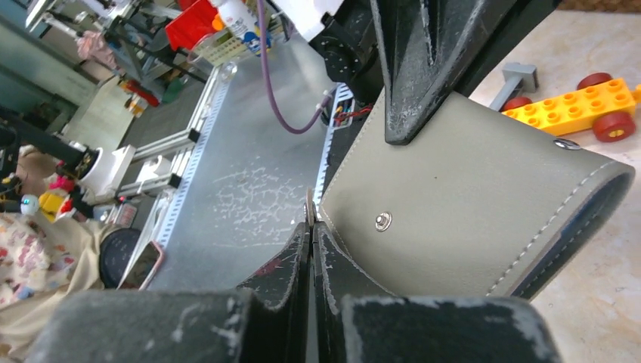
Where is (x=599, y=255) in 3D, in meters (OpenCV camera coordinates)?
(0.223, 0.057, 0.257)

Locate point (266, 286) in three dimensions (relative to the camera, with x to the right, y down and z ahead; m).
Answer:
(-0.013, 0.024, 0.078)

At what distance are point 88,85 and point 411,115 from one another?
17.720 feet

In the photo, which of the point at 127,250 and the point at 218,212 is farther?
the point at 127,250

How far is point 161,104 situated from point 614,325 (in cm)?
393.4

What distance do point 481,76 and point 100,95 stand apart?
4782mm

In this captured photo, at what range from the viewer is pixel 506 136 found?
4.25 inches

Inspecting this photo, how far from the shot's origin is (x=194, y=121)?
82.1 cm

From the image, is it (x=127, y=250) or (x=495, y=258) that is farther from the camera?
(x=127, y=250)

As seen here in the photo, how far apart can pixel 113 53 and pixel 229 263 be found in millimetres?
3388

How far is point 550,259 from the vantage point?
0.339 feet

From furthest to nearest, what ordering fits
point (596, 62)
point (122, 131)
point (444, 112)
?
point (122, 131) > point (596, 62) > point (444, 112)

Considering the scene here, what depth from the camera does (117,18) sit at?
7.991 feet

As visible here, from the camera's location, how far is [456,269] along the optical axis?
0.383ft

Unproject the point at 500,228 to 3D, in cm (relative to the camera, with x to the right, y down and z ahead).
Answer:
(5.9, 1.4, 10.6)

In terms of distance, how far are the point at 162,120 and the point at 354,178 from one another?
353.9 cm

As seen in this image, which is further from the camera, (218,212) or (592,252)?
(218,212)

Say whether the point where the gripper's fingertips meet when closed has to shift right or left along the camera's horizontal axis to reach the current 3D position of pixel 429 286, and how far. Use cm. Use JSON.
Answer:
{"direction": "right", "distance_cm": 4.5}

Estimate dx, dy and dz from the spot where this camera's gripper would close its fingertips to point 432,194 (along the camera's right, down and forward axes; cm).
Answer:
(4.8, -1.6, -1.9)

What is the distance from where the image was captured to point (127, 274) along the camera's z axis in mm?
640

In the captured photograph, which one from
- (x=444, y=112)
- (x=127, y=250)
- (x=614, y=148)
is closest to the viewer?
(x=444, y=112)

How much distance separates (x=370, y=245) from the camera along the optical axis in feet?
0.485

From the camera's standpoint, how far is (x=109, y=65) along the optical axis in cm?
304.5

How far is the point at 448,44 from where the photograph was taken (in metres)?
0.126

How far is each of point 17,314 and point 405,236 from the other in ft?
3.381

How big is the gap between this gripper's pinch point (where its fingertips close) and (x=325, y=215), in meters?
0.030

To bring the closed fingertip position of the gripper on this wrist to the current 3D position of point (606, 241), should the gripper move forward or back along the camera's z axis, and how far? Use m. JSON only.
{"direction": "forward", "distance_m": 0.110}
